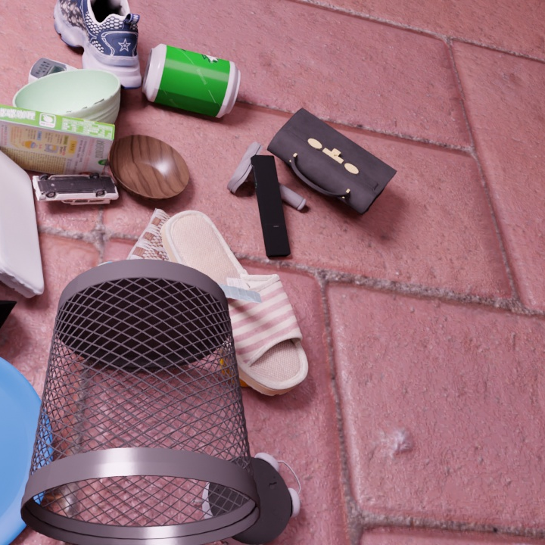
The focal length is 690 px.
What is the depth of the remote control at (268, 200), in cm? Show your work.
Edges: (262, 154), (278, 257)
True size across the view ≈ 14.9 cm
Size in the image = √((278 − 262)² + (257 − 154)²) = 104 px
Depth = focal length × true size ÷ size in the image = 690 × 14.9 ÷ 104 = 98.9 cm
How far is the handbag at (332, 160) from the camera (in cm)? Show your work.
Edges: (278, 130), (378, 197)
True size across the view ≈ 17.3 cm
Size in the image = √((378 − 278)² + (197 − 130)²) = 120 px
Depth = focal length × true size ÷ size in the image = 690 × 17.3 ÷ 120 = 99.5 cm
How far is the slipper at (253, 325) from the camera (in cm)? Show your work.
Edges: (187, 210), (295, 387)
True size across the view ≈ 25.7 cm
Size in the image = √((295 − 187)² + (387 − 210)²) = 207 px
Depth = focal length × true size ÷ size in the image = 690 × 25.7 ÷ 207 = 85.7 cm
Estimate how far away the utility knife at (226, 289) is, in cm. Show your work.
Edges: (99, 265), (260, 298)
True size across the view ≈ 19.6 cm
Size in the image = √((260 − 99)² + (298 − 265)²) = 164 px
Depth = focal length × true size ÷ size in the image = 690 × 19.6 ÷ 164 = 82.5 cm
